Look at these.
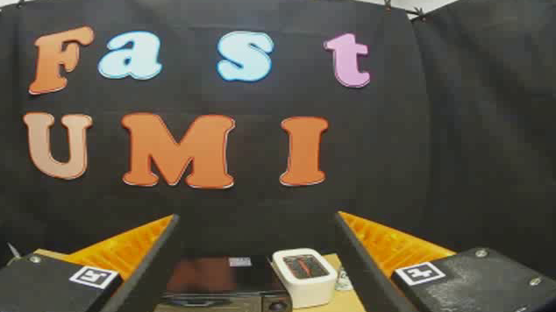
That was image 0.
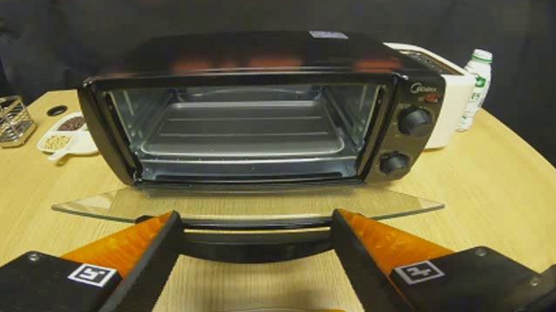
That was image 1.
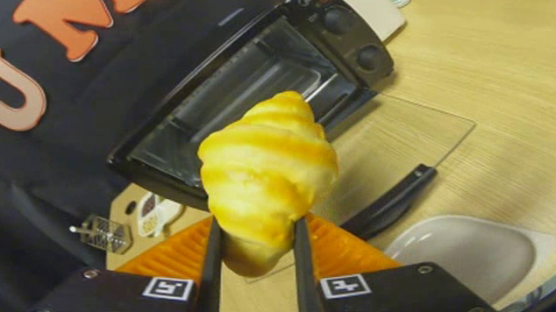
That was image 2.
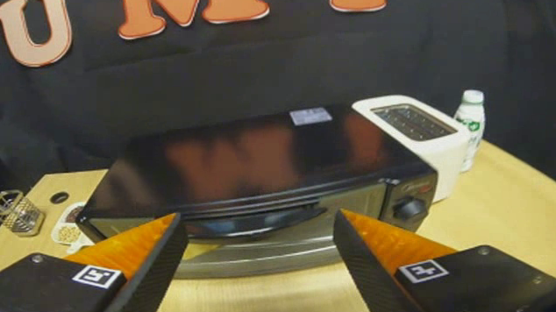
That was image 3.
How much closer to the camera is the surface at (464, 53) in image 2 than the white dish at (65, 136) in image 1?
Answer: 13.1 centimetres
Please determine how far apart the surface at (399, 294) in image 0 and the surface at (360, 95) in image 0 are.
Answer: 103.9 centimetres
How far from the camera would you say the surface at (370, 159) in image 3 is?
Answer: 28.5 centimetres
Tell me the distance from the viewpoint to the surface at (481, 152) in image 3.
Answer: 56.1 centimetres
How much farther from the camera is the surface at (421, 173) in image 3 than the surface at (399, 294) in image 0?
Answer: 17.2 centimetres
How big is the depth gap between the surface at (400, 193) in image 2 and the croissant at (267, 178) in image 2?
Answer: 8.5 centimetres
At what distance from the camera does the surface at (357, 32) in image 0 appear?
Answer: 101.8 centimetres
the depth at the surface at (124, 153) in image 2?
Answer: 29.8 centimetres
